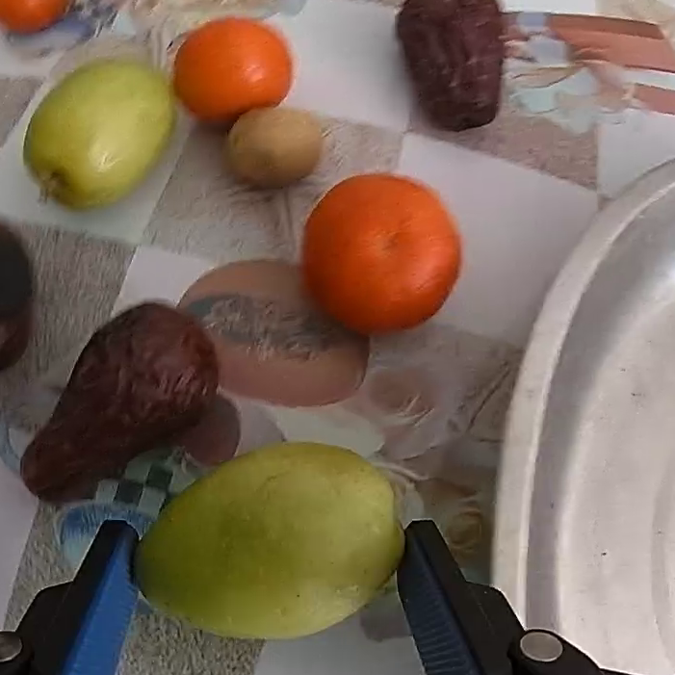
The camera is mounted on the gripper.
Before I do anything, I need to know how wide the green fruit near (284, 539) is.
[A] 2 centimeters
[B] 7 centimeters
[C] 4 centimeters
C
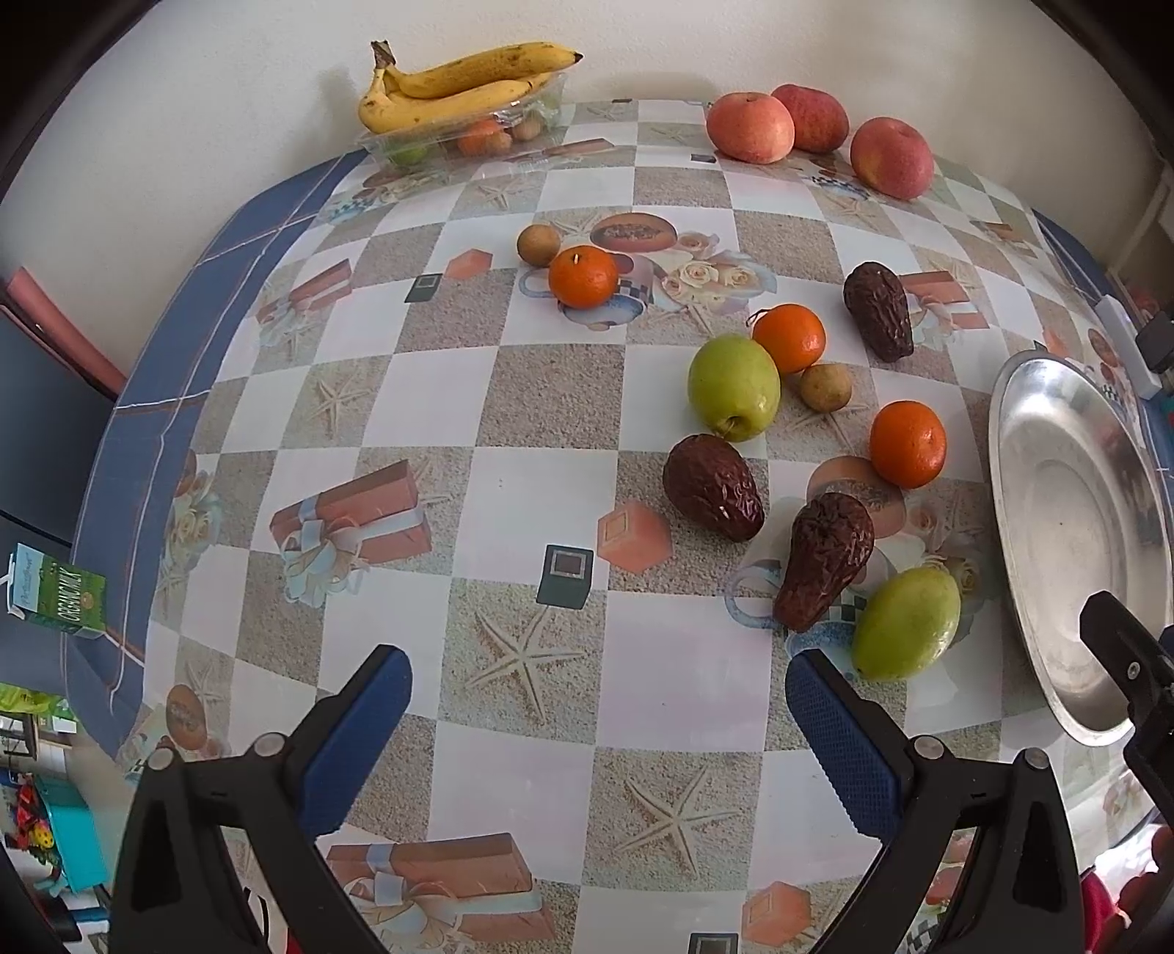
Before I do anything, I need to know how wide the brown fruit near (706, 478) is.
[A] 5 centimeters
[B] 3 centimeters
B
